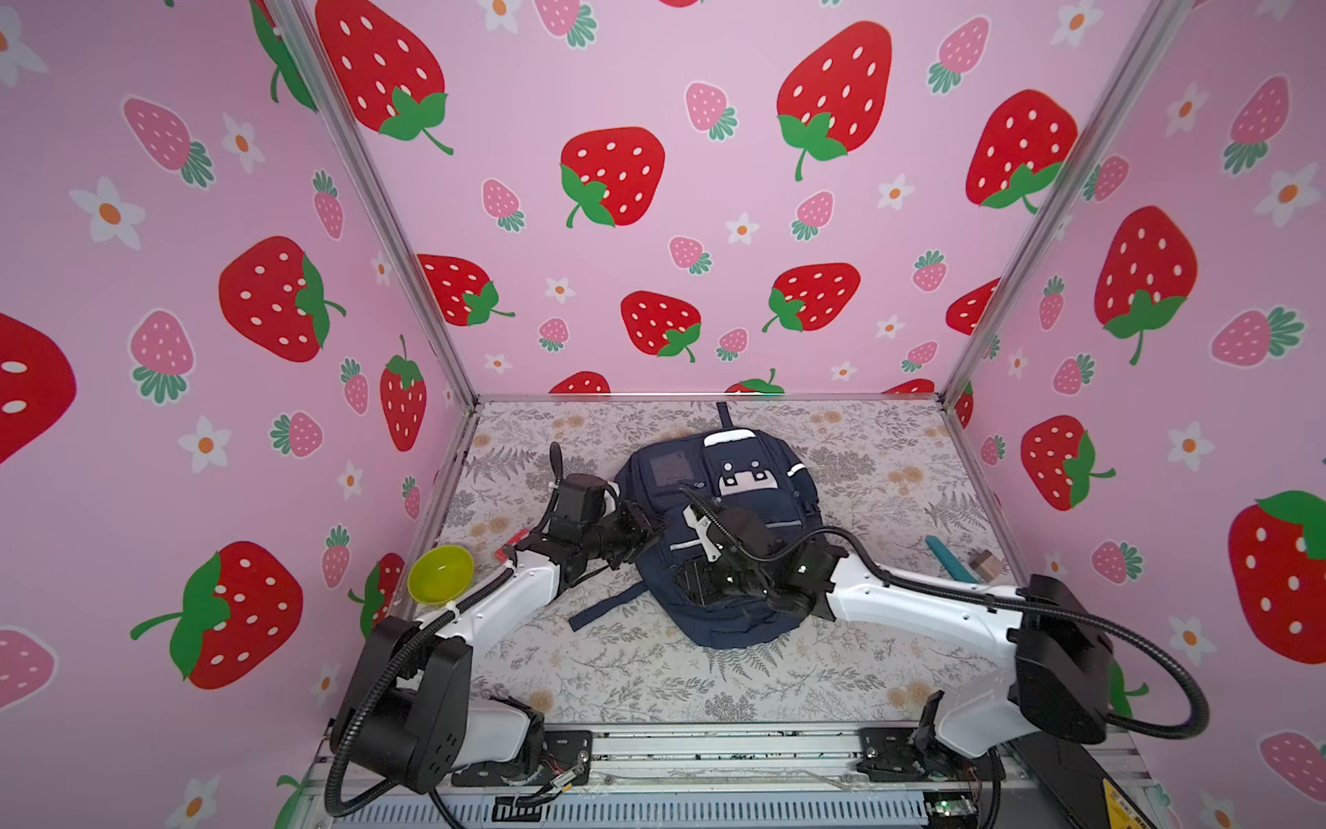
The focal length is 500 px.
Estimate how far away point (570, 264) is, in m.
1.019
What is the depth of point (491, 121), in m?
0.828
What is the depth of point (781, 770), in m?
0.746
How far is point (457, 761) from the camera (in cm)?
51.7
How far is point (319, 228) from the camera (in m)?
0.779
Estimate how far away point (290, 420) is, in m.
0.711
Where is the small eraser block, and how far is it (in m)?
(990, 566), 0.934 m
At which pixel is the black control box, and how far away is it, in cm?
(1069, 785), 71.0 cm
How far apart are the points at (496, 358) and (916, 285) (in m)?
0.949
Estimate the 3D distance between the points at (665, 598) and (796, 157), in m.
0.790
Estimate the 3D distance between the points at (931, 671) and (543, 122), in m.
1.111
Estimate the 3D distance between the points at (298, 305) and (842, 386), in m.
1.097
